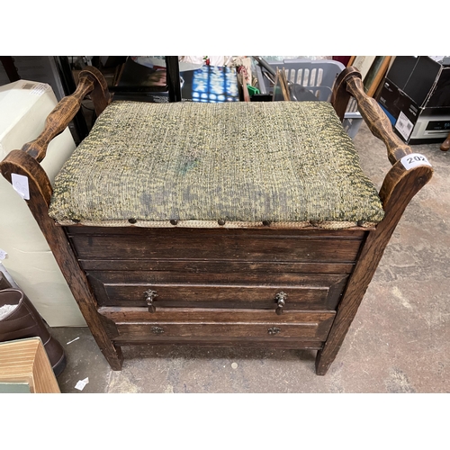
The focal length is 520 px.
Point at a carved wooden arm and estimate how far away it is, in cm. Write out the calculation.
Position in the image: (367, 112)
Opposite edges: (338, 76), (403, 156)
Size in pixels = √((403 - 338)² + (156 - 76)²) = 103 px
Real size ≈ 19.5 cm
Distance = focal length · real size / size in pixels = 520 · 19.5 / 103 = 98.4 cm
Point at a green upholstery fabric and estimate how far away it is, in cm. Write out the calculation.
Position in the image: (217, 166)
Opposite edges: (63, 166), (357, 166)
Size in pixels = 357 - 63 = 294 px
Real size ≈ 51.2 cm
Distance = focal length · real size / size in pixels = 520 · 51.2 / 294 = 90.6 cm
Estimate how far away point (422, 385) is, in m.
1.245
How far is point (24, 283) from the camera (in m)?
1.217
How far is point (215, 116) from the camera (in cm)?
105.3
